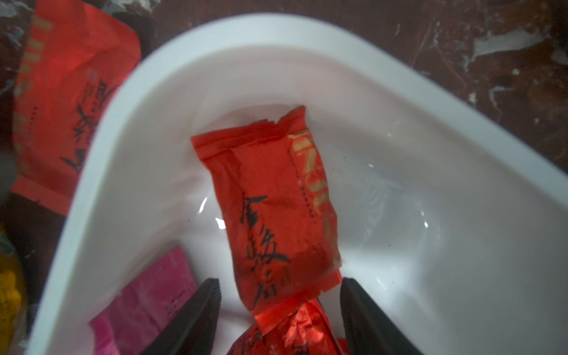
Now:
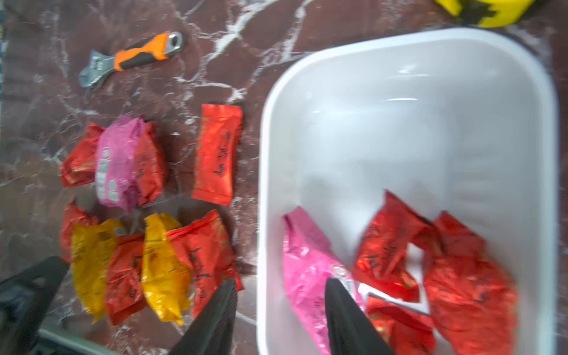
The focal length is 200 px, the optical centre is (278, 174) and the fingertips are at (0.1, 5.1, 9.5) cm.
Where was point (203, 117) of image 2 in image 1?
[39, 18]
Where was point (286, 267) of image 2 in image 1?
out of view
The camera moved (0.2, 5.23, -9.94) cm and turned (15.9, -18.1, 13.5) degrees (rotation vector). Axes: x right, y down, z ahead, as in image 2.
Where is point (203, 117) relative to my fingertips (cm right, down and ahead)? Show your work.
In image 1: (39, 18)
Lens distortion: small
Corrected for the turn = (39, 18) rotated by (-15.9, 18.1, -13.5) degrees = (154, 150)
Parallax in x = 154 - 203 = -49 px
Pixels from centre = 154 - 278 = -124 px
Depth = (focal length * move right - pixels from centre * move ahead) / parallax = (200 * 0.2 - (-124) * (-9.94)) / (-49) = (40 - 1232.56) / (-49) = -1192.56 / (-49) = 24.3 cm
Right of the camera ≈ -9.2 cm
Down from the camera ≈ -6.5 cm
Offset = (right, down, depth) - fingertips = (-9.2, -6.5, 24.3) - (0.1, 5.1, 9.5) = (-9.3, -11.6, 14.8) cm
Between the fingers? no
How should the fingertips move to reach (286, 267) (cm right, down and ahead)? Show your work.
In image 1: out of view, so can't triangulate
Depth by eye ≈ 16.6 cm
Right of the camera ≈ 0.7 cm
Down from the camera ≈ 7.2 cm
Offset = (right, down, depth) - fingertips = (0.7, 7.2, 16.6) - (0.1, 5.1, 9.5) = (0.6, 2.1, 7.1) cm
Between the fingers? no
